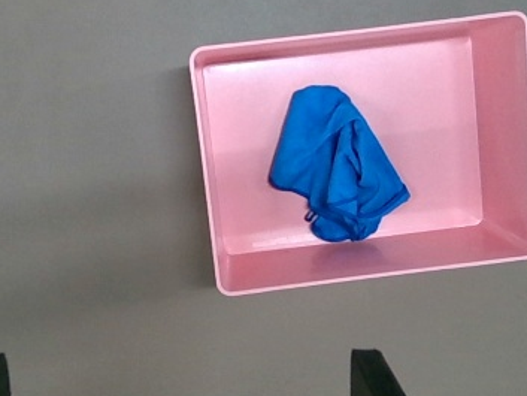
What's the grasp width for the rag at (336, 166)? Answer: It measures about 105 millimetres.
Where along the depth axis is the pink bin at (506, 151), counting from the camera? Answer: It's 592 millimetres away.
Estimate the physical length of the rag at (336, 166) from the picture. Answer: around 159 millimetres
